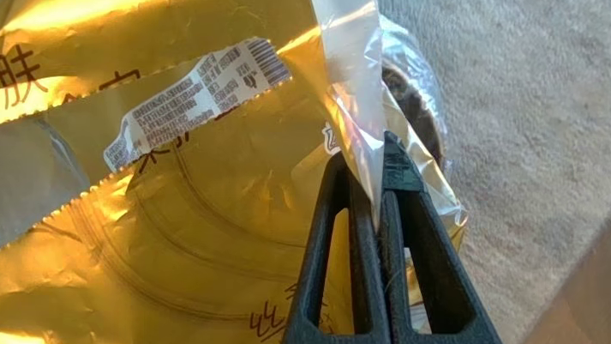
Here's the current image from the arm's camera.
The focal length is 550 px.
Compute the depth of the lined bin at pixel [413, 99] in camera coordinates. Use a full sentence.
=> The z-distance from the camera to the lined bin at pixel [413, 99] is 441 millimetres.
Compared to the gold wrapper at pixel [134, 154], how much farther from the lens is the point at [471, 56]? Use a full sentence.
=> The front-to-back separation from the gold wrapper at pixel [134, 154] back to the point at [471, 56] is 642 millimetres.
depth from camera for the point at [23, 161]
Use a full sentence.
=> The point at [23, 161] lies at roughly 127 millimetres from the camera.
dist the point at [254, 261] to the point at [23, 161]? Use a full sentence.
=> Between the point at [254, 261] and the point at [23, 161], the distance is 59 millimetres.
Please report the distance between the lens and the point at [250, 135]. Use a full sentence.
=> The z-distance from the camera to the point at [250, 135] is 131 millimetres.
